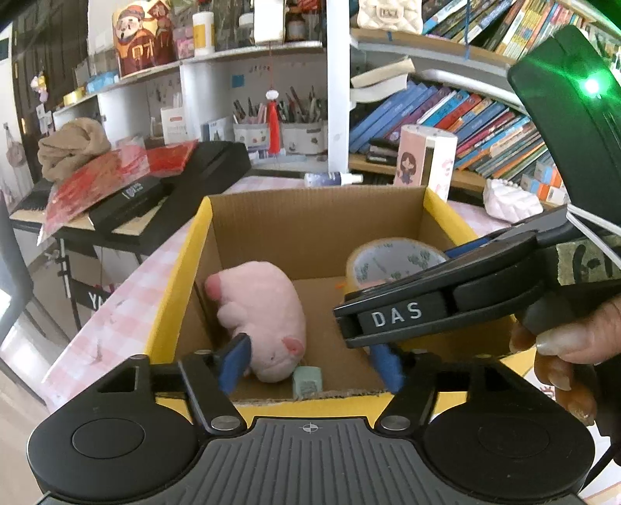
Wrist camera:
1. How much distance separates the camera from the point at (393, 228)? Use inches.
roughly 12.1 inches
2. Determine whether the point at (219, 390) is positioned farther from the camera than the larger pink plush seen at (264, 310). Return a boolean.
false
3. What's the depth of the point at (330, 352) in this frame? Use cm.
roughly 26.3 centimeters
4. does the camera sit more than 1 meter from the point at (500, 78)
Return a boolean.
false
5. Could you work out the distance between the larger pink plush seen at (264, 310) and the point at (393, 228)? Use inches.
roughly 6.7 inches
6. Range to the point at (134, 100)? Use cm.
roughly 77.6 centimeters
